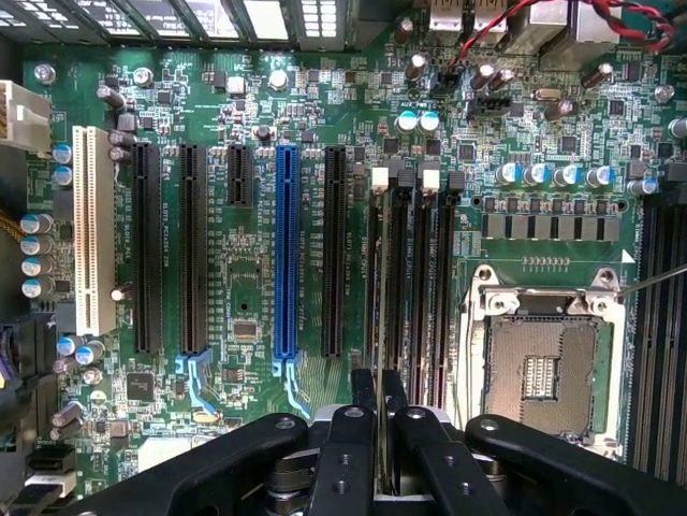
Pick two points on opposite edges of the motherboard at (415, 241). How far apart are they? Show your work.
Actual size ≈ 27.3 cm
Edge pixels: (23, 268), (641, 227)
Size in the image = √((641 − 23)² + (268 − 227)²) = 619 px
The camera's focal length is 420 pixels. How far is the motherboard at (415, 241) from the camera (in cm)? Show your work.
Distance from the camera = focal length × actual size ÷ size in the image = 420 × 27.3 ÷ 619 = 18.5 cm
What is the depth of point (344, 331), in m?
0.191
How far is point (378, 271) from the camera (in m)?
0.188
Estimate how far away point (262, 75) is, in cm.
18.3
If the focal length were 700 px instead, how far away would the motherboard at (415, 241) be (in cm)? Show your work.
Distance from the camera = focal length × actual size ÷ size in the image = 700 × 27.3 ÷ 619 = 30.9 cm
